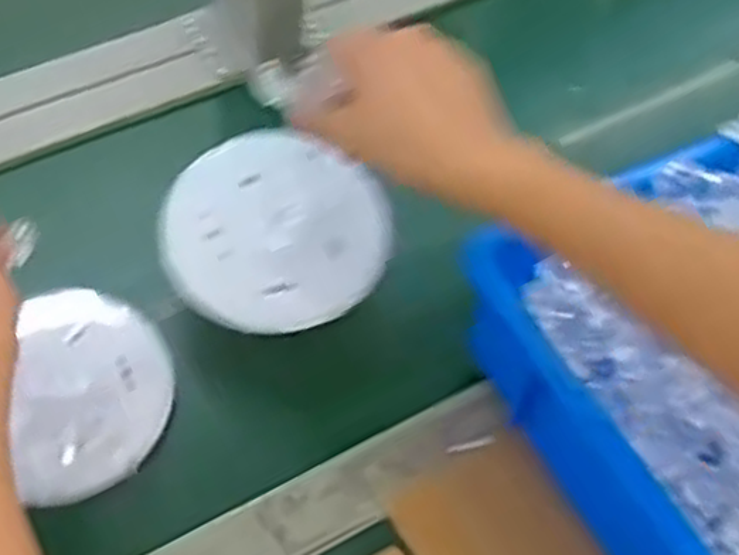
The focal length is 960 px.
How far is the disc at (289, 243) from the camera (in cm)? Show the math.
Opposite edges: (157, 231), (392, 231)
True span: about 13.8 cm
Span in pixels = 392 - 157 = 235 px
Distance = focal length * true span / span in pixels = 960 * 13.8 / 235 = 56.4 cm
